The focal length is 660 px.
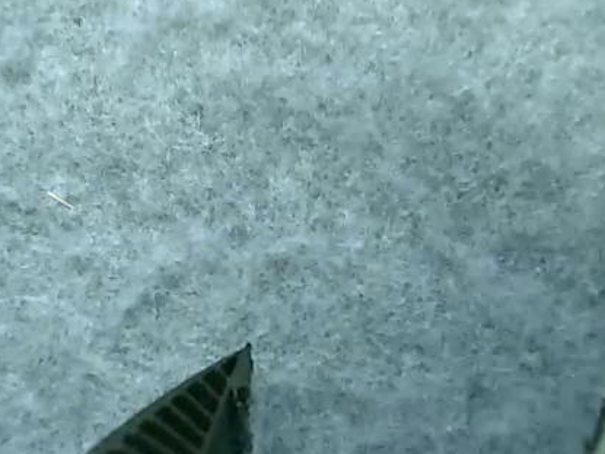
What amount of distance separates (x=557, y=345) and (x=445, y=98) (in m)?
0.05

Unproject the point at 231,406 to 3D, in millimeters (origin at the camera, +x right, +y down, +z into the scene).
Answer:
(-12, 31, 113)

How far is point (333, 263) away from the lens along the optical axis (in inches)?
5.31

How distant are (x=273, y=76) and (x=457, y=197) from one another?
0.04 m

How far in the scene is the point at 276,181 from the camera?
0.14 meters

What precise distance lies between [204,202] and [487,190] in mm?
58

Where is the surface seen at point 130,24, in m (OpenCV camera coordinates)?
(-0.037, -0.043, 0.144)

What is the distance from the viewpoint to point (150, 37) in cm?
14.3

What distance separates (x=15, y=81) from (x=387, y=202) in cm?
8.4

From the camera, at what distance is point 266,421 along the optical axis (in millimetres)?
132

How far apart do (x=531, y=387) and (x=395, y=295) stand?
3.2cm

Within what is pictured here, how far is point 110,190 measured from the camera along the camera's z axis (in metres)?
0.14

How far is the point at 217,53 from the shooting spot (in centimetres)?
14.1

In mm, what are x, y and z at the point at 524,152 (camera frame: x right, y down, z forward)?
(44, -15, 136)

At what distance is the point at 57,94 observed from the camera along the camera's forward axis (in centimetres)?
14.3

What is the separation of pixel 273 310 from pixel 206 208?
26 millimetres

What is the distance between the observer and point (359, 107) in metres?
0.14

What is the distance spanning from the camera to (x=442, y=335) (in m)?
0.13
